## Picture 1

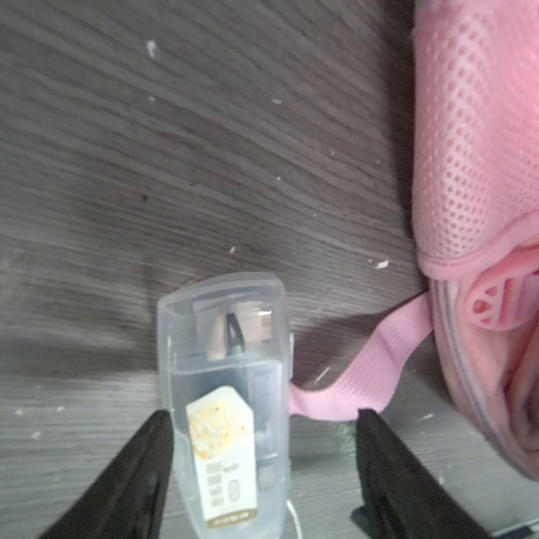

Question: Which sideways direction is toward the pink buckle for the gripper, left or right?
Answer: right

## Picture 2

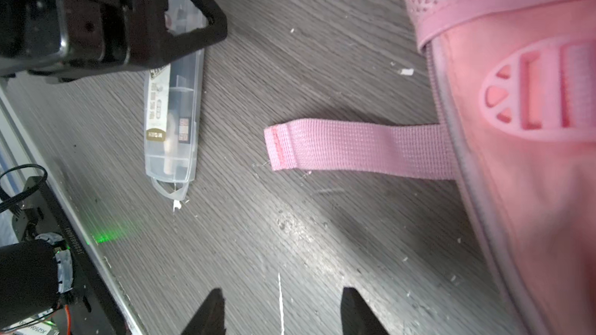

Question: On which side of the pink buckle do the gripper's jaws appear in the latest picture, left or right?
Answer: left

